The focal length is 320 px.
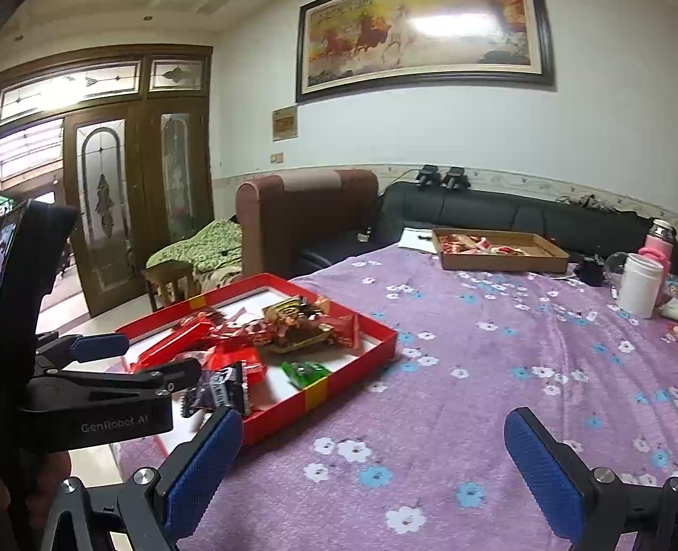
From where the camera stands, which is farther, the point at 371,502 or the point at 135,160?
the point at 135,160

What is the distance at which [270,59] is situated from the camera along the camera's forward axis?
7.881 feet

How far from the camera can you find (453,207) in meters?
1.62

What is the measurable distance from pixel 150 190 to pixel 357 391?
10.623 feet

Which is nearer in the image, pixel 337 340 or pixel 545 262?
pixel 337 340

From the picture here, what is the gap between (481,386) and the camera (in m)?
0.28

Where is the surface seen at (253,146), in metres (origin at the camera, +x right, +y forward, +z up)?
(-0.842, 2.807, 1.267)

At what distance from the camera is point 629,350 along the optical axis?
0.923 feet

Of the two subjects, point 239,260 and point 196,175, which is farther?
point 196,175

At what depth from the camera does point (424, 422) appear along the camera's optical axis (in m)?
0.24

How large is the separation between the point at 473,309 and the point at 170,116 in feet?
11.25

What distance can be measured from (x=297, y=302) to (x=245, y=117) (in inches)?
120.18

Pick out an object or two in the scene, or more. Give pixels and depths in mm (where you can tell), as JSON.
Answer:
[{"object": "pink bottle", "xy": [658, 243]}, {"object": "cardboard tray", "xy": [500, 261], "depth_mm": 592}, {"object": "white jar", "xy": [643, 284]}]

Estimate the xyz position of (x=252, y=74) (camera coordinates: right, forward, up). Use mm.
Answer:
(-895, 2581, 2009)

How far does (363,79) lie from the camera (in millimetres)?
1951

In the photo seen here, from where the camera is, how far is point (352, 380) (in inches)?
11.45

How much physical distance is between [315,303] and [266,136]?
271.2cm

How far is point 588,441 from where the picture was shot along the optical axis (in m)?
0.18
